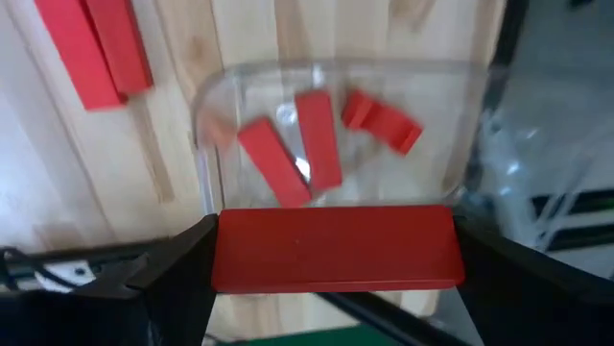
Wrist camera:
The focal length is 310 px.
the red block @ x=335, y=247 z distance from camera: 9 centimetres
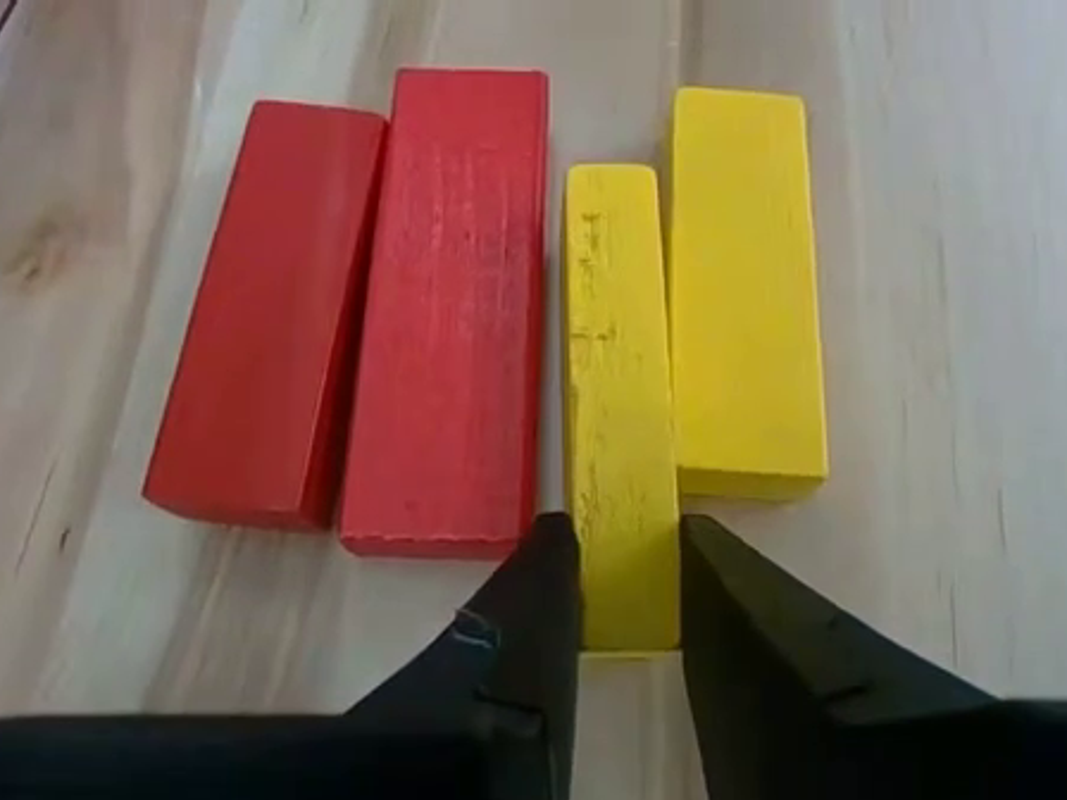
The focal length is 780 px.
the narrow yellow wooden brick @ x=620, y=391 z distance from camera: 11 centimetres
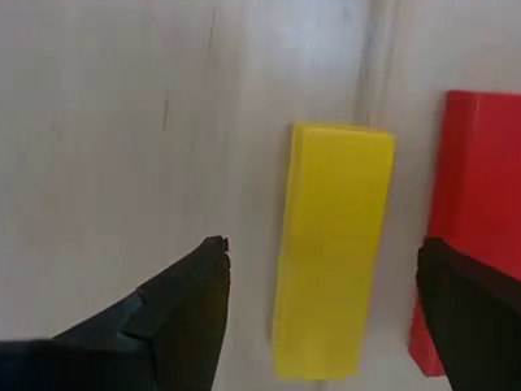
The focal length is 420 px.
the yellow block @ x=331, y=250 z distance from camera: 12 centimetres
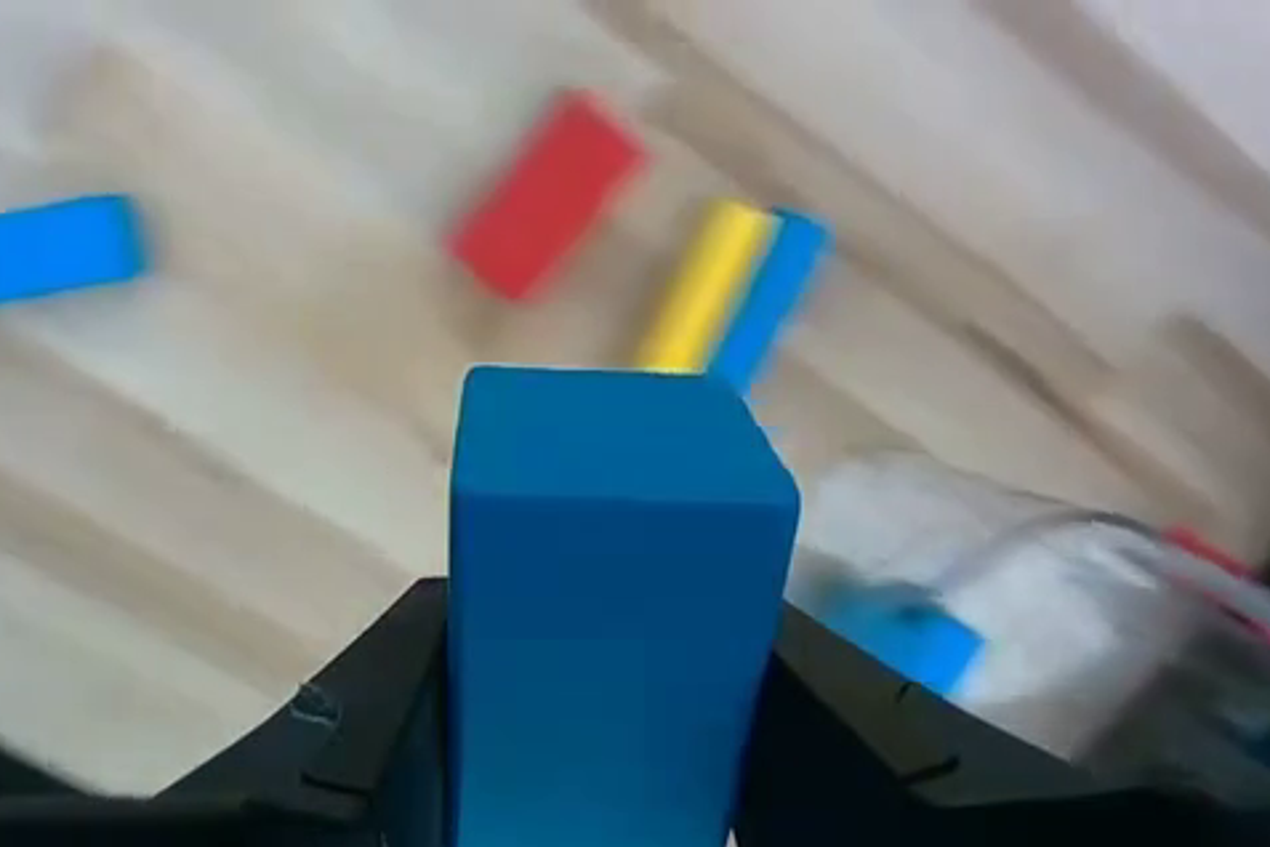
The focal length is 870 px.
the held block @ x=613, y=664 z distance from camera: 8 centimetres
